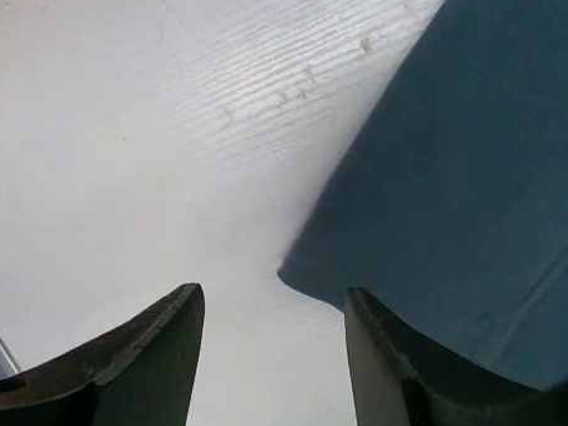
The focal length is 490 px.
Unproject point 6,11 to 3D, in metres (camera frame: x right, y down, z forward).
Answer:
(-0.143, -0.103, 0.258)

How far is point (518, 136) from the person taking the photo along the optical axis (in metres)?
0.231

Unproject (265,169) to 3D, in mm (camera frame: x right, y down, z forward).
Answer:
(-9, -23, 259)

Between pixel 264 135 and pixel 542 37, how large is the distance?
0.136 meters

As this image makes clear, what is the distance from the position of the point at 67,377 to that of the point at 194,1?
0.687 ft

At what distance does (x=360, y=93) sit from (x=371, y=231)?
70 mm

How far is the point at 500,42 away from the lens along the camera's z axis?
22.3 cm

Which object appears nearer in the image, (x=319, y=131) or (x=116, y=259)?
(x=319, y=131)

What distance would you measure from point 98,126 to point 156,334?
0.635 feet

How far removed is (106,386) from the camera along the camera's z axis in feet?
0.245

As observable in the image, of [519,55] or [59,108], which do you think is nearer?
[519,55]

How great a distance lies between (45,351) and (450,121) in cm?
27.8

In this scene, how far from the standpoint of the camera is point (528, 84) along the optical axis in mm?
226

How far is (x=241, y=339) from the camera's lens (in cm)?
28.8

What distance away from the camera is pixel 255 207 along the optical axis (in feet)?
0.870

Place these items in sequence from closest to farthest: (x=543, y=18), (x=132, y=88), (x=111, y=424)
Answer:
(x=111, y=424), (x=543, y=18), (x=132, y=88)

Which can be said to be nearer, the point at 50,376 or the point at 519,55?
the point at 50,376

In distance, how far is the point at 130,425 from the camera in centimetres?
8.5

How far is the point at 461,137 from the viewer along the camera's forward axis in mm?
236

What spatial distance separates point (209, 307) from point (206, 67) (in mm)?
133

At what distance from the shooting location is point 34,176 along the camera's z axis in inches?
11.03

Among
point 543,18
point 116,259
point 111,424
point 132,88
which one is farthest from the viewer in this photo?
point 116,259

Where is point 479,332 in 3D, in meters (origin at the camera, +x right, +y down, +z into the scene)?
(0.107, 0.065, 0.262)
